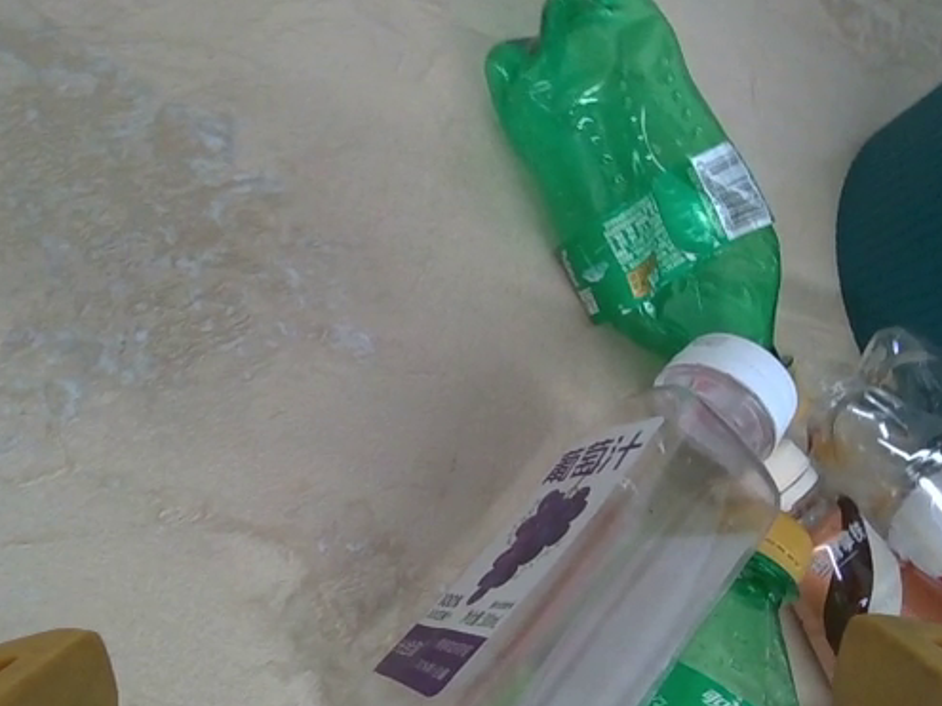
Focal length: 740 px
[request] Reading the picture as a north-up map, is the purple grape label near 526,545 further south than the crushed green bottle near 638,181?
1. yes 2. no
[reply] 1
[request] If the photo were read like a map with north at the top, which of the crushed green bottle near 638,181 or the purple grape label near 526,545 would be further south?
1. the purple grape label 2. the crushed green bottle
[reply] 1
